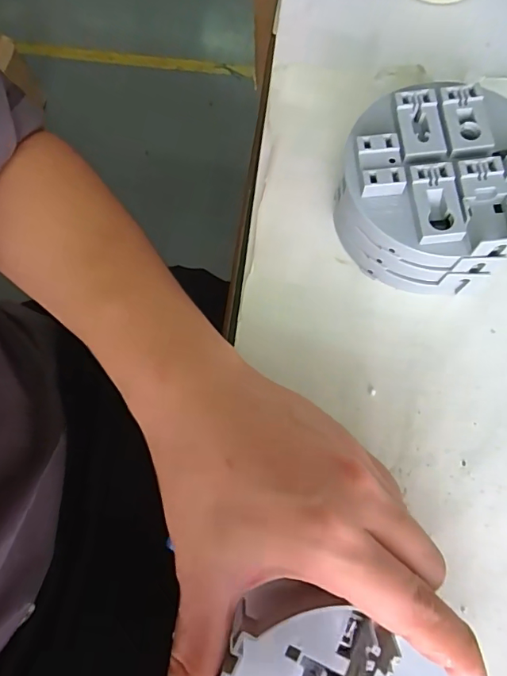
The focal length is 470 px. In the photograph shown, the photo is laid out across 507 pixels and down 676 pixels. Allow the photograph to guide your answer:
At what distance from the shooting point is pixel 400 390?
0.247m

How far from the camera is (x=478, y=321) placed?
256 mm

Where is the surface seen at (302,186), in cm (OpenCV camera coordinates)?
(3.0, -9.1, 27.7)

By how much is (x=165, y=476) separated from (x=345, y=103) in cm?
25.5

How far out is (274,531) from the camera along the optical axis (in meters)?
0.169

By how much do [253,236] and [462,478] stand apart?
172mm

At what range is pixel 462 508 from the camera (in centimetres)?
23.1

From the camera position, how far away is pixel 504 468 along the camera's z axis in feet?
0.768

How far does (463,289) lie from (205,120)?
1197mm

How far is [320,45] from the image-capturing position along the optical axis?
32.2cm

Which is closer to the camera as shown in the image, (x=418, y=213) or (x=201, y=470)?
(x=201, y=470)

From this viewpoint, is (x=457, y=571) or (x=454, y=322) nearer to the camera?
(x=457, y=571)

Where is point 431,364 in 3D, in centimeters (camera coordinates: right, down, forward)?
(9.7, 1.4, 25.1)

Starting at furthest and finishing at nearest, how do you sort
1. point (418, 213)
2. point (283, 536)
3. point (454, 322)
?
point (454, 322)
point (418, 213)
point (283, 536)

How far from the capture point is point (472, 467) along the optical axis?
0.770 feet

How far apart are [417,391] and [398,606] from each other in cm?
11.0

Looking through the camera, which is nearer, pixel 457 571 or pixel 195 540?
pixel 195 540

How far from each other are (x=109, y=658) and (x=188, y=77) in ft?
4.256

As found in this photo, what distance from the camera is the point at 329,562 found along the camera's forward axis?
164 mm

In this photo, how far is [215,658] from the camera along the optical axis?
18.0cm

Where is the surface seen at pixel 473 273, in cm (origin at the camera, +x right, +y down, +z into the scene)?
(11.3, -3.3, 23.5)

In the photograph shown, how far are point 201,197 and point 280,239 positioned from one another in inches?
46.58

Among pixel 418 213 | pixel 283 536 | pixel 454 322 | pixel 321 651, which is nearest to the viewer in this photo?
pixel 283 536
